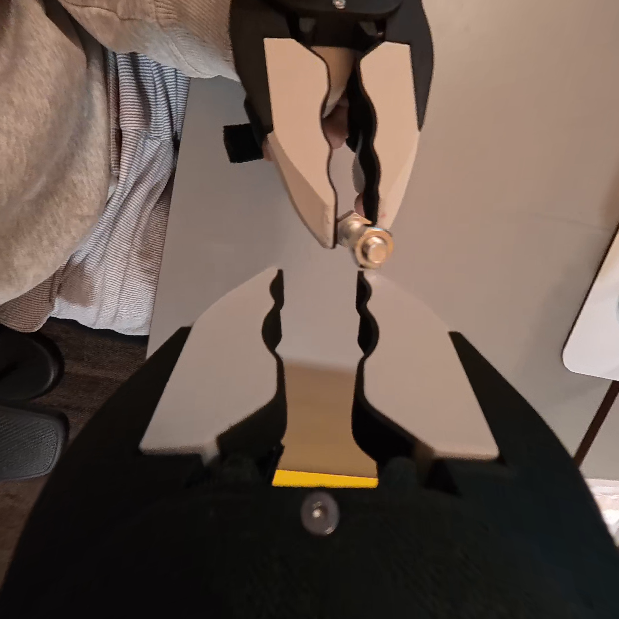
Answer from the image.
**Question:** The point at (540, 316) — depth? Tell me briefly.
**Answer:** 380 mm or so.

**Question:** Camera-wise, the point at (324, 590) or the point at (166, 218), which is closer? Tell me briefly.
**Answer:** the point at (324, 590)

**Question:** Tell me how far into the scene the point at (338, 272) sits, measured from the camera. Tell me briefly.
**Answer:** Roughly 335 mm.

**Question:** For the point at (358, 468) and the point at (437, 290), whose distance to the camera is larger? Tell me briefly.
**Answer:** It would be the point at (358, 468).

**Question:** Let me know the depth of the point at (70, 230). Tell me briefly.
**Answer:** It's about 273 mm away.

